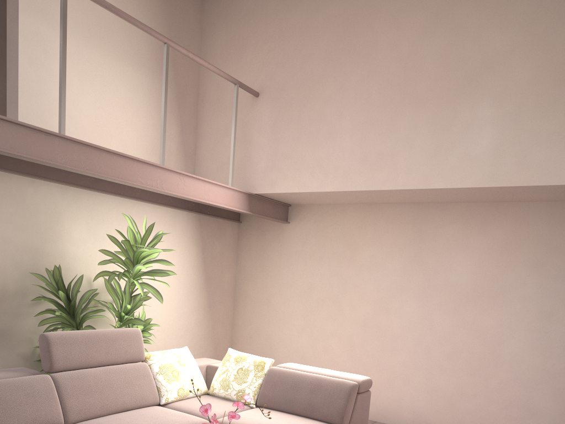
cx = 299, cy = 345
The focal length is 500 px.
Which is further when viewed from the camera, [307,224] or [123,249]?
[307,224]

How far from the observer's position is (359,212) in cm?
520

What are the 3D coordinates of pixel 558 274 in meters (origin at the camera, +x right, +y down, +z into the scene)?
(2.21, -0.61, 4.27)

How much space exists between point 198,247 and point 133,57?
1865 millimetres

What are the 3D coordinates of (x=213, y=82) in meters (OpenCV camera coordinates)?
(-0.89, -2.75, 5.22)

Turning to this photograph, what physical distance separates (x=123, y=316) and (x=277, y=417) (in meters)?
1.46

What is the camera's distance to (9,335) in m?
3.89

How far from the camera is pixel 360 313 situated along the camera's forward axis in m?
5.27

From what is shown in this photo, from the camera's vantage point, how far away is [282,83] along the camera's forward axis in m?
4.79

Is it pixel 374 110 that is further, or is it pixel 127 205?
pixel 127 205

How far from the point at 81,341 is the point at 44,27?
8.39 feet

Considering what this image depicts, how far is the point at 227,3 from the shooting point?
16.6 feet

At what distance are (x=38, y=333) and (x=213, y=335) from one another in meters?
2.14

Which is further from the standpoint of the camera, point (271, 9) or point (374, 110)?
point (271, 9)

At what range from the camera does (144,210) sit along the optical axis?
4832 millimetres

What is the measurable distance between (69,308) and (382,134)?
2.95 meters

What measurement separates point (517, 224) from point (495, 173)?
2.47 feet

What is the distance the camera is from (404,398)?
5080 millimetres

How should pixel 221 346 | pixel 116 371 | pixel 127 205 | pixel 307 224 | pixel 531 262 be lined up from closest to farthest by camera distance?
1. pixel 116 371
2. pixel 531 262
3. pixel 127 205
4. pixel 307 224
5. pixel 221 346

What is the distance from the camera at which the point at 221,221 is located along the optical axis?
18.9ft

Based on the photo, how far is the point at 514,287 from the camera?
4464 millimetres

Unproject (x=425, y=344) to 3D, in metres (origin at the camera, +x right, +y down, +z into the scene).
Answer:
(1.24, -0.01, 4.93)

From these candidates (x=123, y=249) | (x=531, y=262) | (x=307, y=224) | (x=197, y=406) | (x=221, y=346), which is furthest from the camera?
(x=221, y=346)
